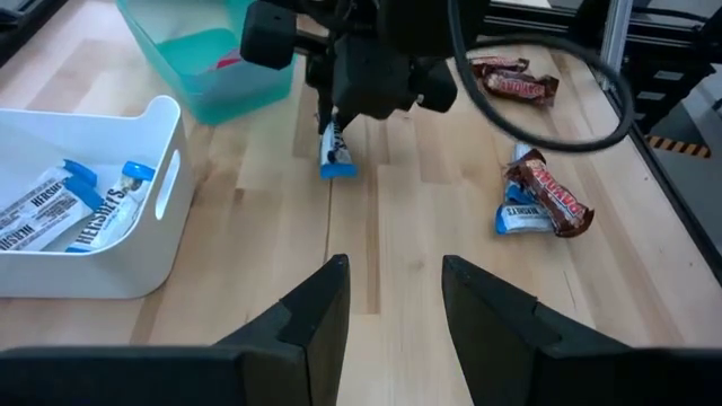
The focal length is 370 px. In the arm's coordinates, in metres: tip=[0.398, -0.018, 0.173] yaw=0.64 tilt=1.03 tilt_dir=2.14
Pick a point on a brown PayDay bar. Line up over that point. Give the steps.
Brown PayDay bar: at (570, 214)
Spot straight below the gripper: (348, 396)
Error right in the image ≈ 0.188 m
Error up in the image ≈ 0.142 m
Image right, in the arm's axes = (cos(yaw), sin(yaw)) = (cos(0.64), sin(0.64)) = (0.802, 0.597)
Image up, in the arm's axes = (-sin(yaw), cos(yaw)) = (-0.597, 0.802)
Move = error right · image right + error up · image up = 0.188 · (0.802, 0.597) + 0.142 · (-0.597, 0.802) = (0.066, 0.226) m
Goal = tip + move = (0.398, -0.018) + (0.066, 0.226) = (0.464, 0.208) m
Distance to move = √(0.066² + 0.226²) = 0.235 m
Lined up before moving (within 0.02 m)? 0.235 ≥ 0.02, so no
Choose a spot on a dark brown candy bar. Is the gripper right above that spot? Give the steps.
Dark brown candy bar: at (512, 85)
Spot straight below the gripper: (348, 396)
Error right in the image ≈ 0.190 m
Error up in the image ≈ 0.346 m
Image right, in the arm's axes = (cos(yaw), sin(yaw)) = (cos(0.64), sin(0.64)) = (0.802, 0.597)
Image up, in the arm's axes = (-sin(yaw), cos(yaw)) = (-0.597, 0.802)
Move = error right · image right + error up · image up = 0.190 · (0.802, 0.597) + 0.346 · (-0.597, 0.802) = (-0.054, 0.391) m
Goal = tip + move = (0.398, -0.018) + (-0.054, 0.391) = (0.344, 0.373) m
Distance to move = √((-0.054)² + 0.391²) = 0.395 m
Lined up (within 0.02 m)? 0.395 ≥ 0.02, so no
